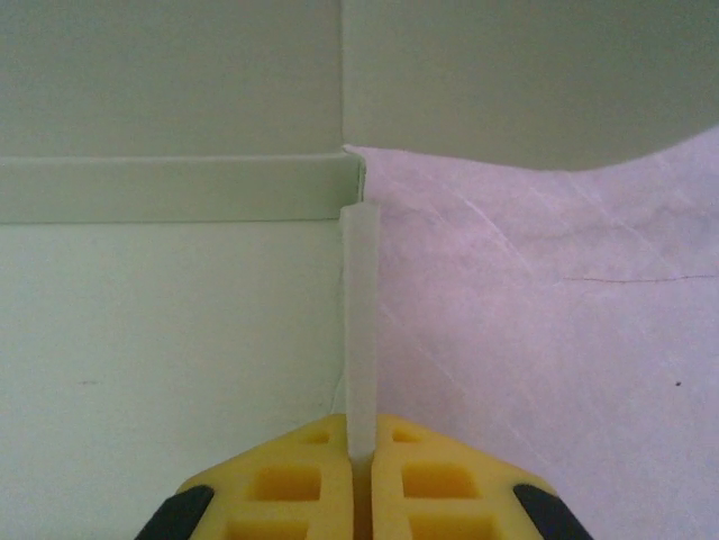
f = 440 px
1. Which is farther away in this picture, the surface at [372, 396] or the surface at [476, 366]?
The surface at [476, 366]
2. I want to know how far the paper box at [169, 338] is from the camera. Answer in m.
About 0.121 m
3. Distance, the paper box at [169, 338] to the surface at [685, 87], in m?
About 0.150 m
